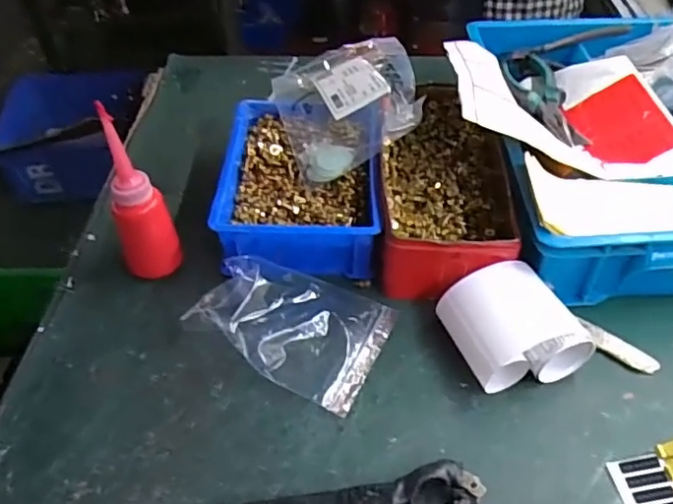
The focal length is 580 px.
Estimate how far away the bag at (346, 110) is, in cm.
59.6
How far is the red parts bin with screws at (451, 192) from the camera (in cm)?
56.4
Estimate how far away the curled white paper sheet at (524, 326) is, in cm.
45.2
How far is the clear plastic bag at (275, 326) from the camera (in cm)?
47.5
